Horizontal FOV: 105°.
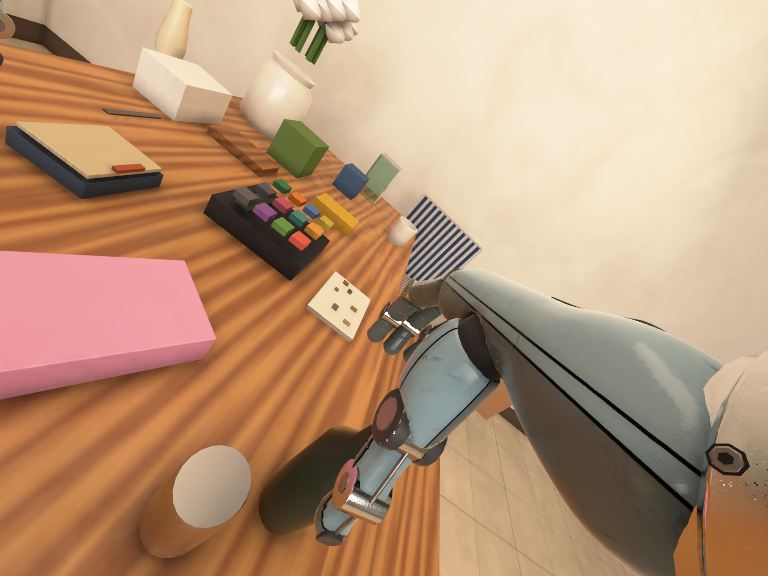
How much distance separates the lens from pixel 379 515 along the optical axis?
116 millimetres

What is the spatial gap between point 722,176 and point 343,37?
78.12 inches

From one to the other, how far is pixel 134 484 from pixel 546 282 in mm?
2111

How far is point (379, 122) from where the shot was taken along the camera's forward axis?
1687mm

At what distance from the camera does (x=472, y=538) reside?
1461 mm

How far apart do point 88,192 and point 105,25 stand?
2.221m

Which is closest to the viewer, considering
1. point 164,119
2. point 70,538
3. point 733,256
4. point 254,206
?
point 70,538

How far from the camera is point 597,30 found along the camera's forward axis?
1364 mm

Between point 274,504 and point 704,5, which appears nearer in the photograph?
point 274,504

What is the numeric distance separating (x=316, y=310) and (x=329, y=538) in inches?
19.84

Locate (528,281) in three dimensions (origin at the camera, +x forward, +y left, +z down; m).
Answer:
(1.943, -0.958, -0.043)

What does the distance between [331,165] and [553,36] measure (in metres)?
1.226

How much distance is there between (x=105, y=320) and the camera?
0.314m

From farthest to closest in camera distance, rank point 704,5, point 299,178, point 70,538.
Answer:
point 704,5 > point 299,178 > point 70,538

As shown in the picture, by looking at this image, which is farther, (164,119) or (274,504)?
(164,119)

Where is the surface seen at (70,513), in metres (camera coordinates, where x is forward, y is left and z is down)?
(0.248, 0.265, 0.190)

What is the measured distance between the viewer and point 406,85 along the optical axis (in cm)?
158.7

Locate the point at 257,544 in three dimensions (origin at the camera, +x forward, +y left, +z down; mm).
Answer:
(312, 135, 273)

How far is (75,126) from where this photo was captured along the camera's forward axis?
1.555ft

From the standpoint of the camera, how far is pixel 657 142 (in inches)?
59.31

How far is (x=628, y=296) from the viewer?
1.872m

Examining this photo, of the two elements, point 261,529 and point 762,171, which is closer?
point 261,529

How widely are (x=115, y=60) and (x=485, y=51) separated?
2.179 meters
